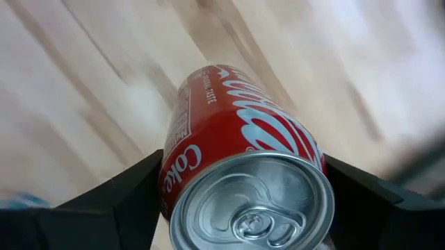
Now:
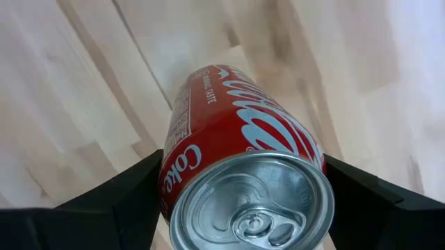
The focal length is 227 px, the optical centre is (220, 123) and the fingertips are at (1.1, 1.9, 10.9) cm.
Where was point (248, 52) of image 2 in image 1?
[177, 8]
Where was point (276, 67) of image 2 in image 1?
[202, 15]
